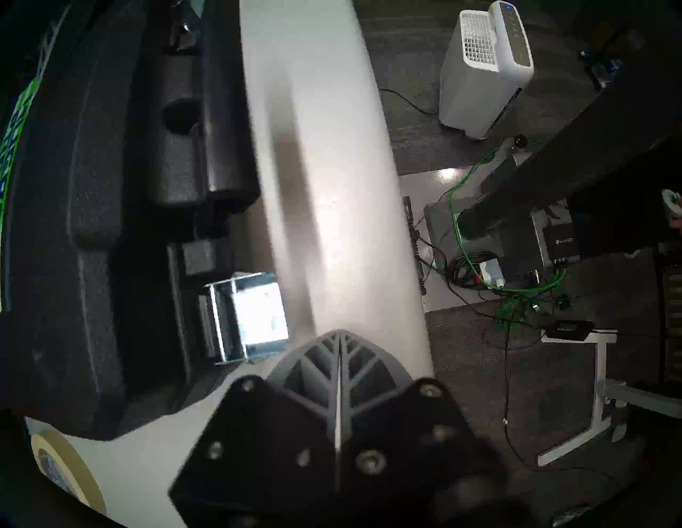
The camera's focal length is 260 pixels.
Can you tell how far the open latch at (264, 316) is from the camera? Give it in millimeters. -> About 113 millimeters.
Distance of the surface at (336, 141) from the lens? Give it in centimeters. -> About 18.5 centimeters.
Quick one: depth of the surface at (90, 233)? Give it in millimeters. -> About 70 millimeters.
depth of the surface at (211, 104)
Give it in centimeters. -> About 8.2 centimeters.
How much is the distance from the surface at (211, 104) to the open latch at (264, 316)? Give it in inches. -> About 3.4 inches.
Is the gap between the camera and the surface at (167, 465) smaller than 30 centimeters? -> Yes.
